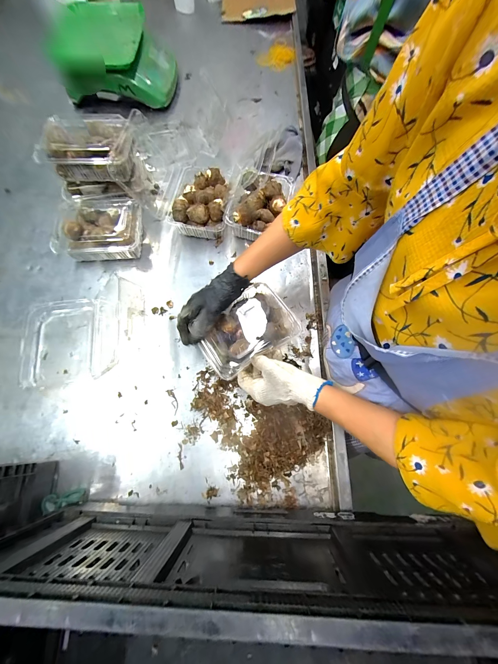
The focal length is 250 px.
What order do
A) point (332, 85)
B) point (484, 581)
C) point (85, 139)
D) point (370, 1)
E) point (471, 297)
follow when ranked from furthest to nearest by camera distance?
1. point (332, 85)
2. point (85, 139)
3. point (370, 1)
4. point (484, 581)
5. point (471, 297)

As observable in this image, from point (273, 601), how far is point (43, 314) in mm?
600

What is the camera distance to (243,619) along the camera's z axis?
0.173m

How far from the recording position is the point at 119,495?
403 millimetres

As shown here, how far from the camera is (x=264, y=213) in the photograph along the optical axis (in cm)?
53.3

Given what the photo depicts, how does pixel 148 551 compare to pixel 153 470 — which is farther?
pixel 153 470

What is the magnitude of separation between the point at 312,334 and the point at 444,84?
37.0cm

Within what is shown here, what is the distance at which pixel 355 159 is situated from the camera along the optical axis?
0.952 ft

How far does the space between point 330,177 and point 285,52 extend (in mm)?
810

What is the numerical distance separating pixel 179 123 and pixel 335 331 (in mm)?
770

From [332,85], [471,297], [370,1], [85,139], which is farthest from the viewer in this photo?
[332,85]

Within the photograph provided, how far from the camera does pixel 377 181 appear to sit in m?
0.289

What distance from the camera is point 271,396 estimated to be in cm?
38.0

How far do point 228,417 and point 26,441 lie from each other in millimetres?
352

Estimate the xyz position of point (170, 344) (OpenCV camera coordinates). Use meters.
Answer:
(-0.158, 0.026, 0.499)

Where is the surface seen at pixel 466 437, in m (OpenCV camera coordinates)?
(0.218, 0.106, 0.249)

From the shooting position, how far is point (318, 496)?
40.8 centimetres

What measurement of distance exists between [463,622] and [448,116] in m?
0.363

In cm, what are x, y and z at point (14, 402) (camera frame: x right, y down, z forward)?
(-43.0, 13.0, 45.6)

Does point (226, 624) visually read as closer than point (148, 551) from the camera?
Yes

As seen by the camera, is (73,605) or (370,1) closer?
(73,605)

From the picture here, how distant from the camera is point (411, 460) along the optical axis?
0.884 ft

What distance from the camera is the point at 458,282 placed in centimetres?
18.1
